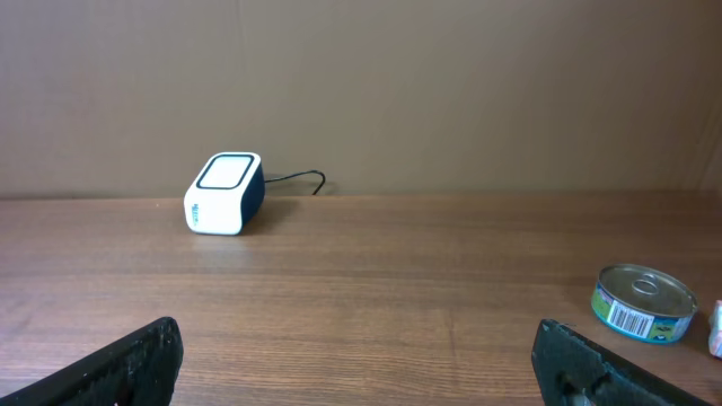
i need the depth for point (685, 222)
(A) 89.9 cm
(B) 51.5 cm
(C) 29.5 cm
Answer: (B) 51.5 cm
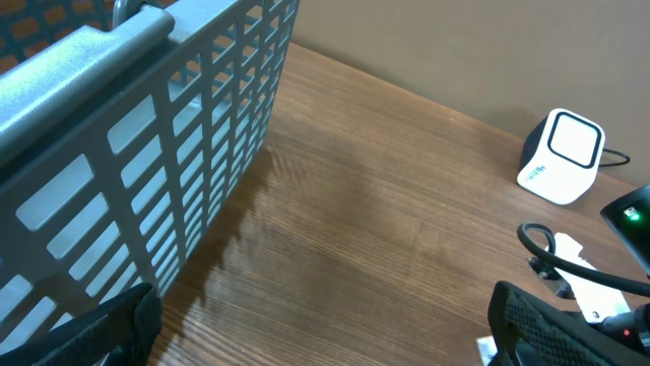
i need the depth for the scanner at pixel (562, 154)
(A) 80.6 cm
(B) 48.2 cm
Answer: (B) 48.2 cm
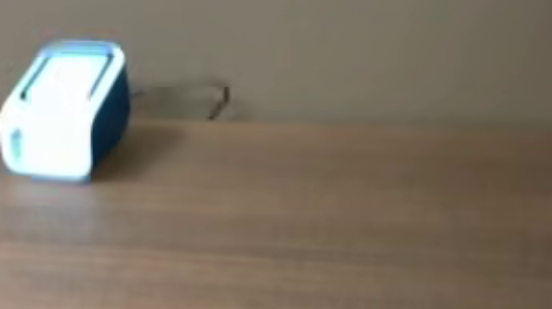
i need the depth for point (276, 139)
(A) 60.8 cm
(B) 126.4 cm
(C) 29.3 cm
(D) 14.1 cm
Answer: (A) 60.8 cm
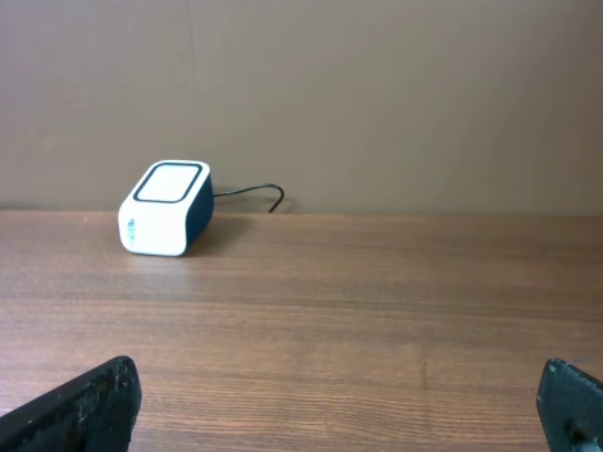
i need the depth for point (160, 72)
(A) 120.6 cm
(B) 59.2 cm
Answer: (B) 59.2 cm
